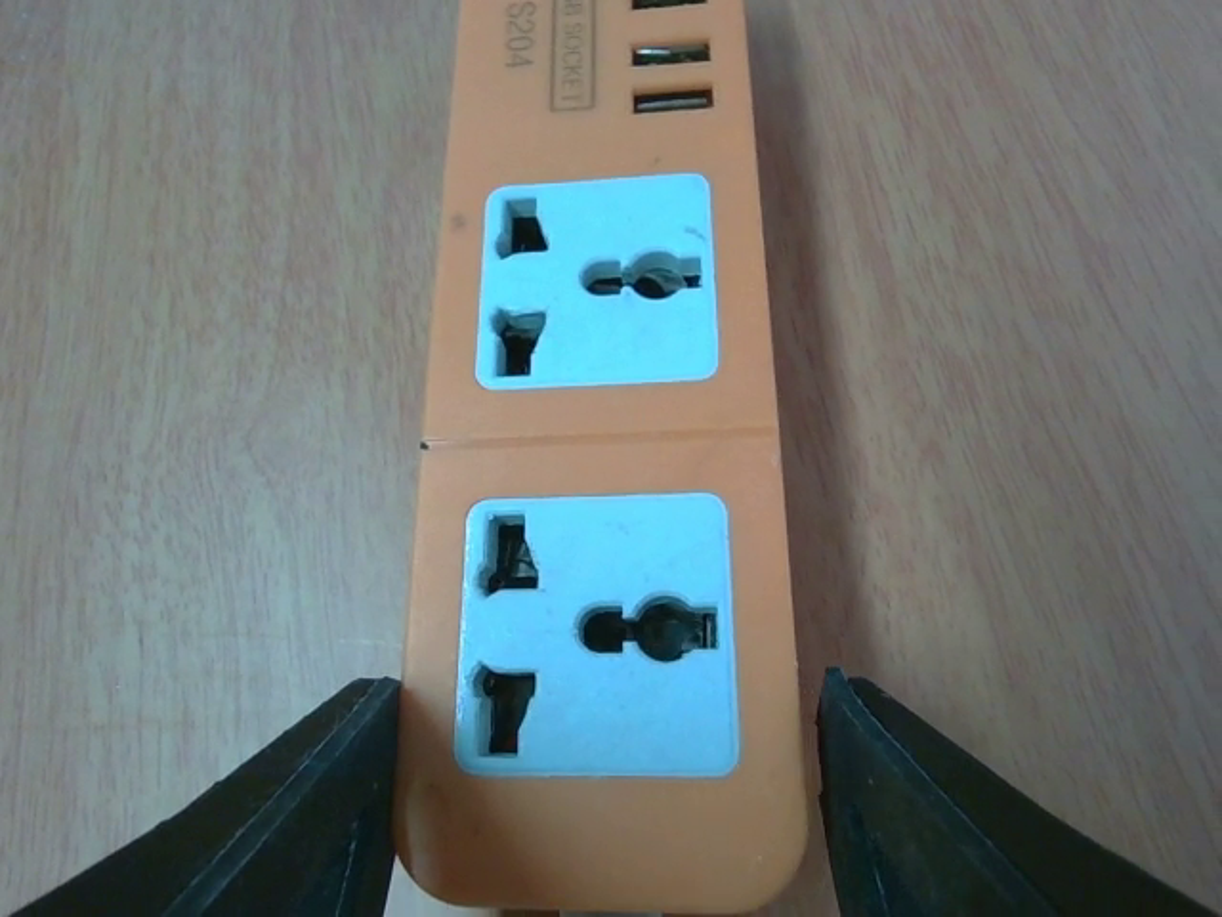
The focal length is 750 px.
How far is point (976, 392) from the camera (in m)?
0.13
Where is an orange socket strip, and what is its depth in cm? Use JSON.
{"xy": [575, 90], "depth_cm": 12.0}
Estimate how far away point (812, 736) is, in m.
0.11
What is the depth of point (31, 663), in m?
0.13
